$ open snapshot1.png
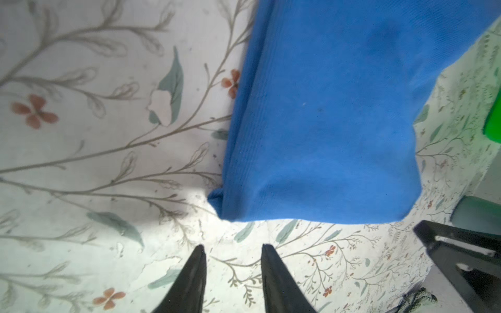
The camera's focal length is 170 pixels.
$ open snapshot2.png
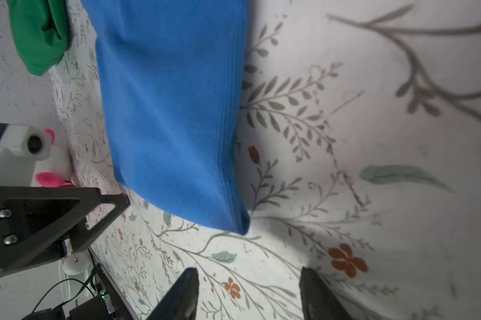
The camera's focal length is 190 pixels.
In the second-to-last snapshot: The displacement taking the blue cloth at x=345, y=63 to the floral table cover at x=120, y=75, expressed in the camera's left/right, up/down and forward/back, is 11.3 cm to the left, 1.7 cm down and 2.4 cm back.
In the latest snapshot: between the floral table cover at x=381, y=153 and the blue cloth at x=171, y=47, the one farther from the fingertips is the blue cloth.
